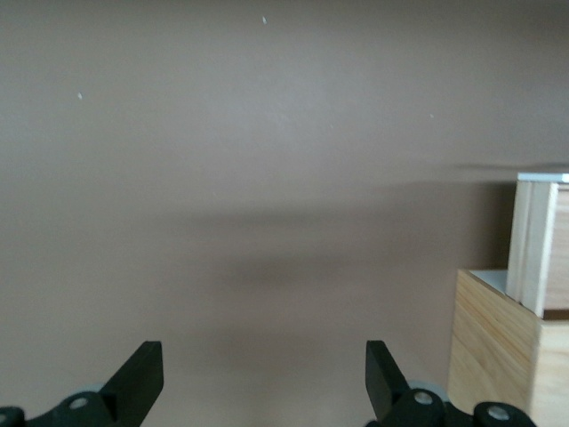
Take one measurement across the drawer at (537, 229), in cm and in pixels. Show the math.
Real size ≈ 18.2 cm
Edges: (537, 173), (537, 314)
Size in the image = 314 - 173 = 141 px
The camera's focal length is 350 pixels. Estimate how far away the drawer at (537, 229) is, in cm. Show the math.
Distance = focal length × real size / size in the image = 350 × 18.2 / 141 = 45.2 cm
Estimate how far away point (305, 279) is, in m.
0.610
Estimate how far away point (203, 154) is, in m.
0.567
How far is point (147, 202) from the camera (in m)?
0.583
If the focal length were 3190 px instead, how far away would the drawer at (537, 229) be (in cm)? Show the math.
Distance = focal length × real size / size in the image = 3190 × 18.2 / 141 = 411.8 cm
